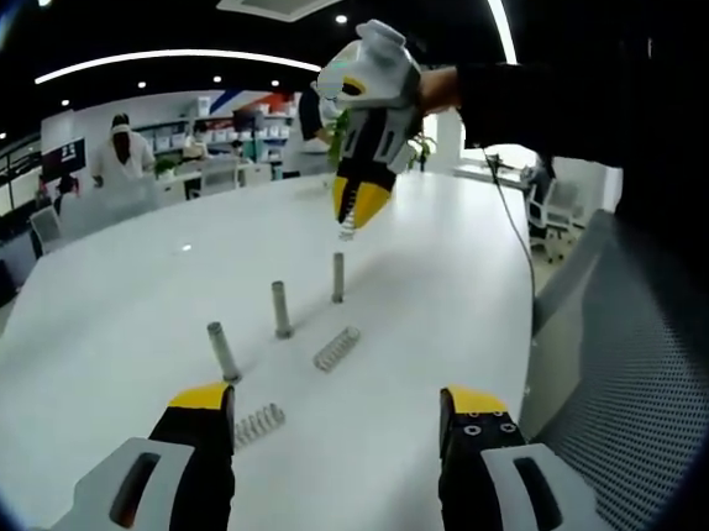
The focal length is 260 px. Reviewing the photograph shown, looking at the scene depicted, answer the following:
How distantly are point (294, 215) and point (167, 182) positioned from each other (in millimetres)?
2454

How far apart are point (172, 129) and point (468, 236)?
4.564m

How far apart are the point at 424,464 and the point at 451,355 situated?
0.117 m

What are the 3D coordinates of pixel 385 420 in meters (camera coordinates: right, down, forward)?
(0.024, 0.113, 0.167)

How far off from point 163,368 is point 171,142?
14.696 ft

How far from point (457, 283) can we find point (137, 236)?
2.525 ft

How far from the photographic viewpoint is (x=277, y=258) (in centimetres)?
41.5

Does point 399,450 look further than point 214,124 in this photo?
No

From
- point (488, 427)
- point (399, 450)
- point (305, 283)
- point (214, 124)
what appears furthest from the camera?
point (214, 124)

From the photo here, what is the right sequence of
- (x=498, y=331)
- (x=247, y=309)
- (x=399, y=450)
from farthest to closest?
1. (x=247, y=309)
2. (x=498, y=331)
3. (x=399, y=450)

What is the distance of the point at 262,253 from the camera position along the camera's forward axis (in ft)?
1.424

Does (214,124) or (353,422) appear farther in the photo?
(214,124)

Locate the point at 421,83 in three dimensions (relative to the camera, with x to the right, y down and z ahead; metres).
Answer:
(0.071, -0.187, 0.216)

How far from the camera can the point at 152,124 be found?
8.986ft

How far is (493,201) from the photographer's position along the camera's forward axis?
98.5 cm

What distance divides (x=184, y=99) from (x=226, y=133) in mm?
1094

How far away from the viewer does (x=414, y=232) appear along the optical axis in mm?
549

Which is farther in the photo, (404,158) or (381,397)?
(404,158)

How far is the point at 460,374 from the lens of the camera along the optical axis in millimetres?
205

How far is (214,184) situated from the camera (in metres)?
2.451

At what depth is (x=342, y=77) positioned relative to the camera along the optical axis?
183 mm

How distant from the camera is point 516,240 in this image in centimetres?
54.7

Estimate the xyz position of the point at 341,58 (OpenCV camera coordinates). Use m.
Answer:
(-0.009, -0.182, 0.178)
